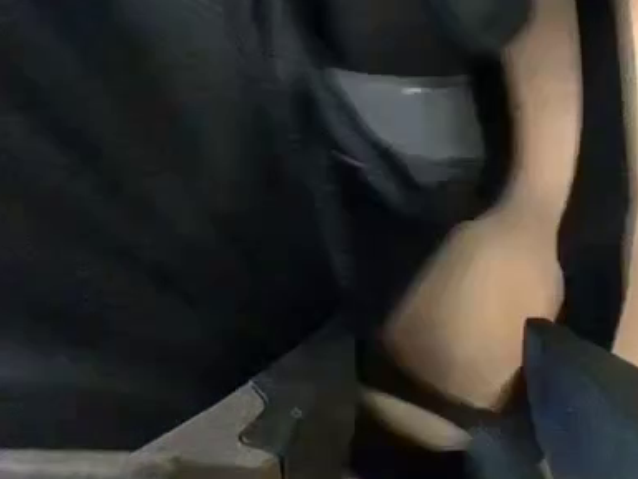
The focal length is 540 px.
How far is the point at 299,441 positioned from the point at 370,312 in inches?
2.33

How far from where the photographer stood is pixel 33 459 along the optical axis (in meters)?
0.038

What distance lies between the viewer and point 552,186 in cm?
11.5

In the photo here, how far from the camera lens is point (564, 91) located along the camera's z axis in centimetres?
11.2

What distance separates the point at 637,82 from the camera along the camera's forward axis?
11.0 centimetres

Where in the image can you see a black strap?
(594, 191)

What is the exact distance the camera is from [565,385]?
0.258 feet

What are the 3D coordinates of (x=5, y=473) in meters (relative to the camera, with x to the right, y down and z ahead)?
(-0.020, 0.015, 0.037)

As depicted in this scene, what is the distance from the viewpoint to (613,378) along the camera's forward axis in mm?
71

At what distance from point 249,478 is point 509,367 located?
0.294ft

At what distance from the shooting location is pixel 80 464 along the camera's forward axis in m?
0.037

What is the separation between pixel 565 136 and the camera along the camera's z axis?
0.113 meters

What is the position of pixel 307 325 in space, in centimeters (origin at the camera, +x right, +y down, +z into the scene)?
(-0.2, 1.9, 11.7)

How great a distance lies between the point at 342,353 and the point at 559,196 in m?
0.065
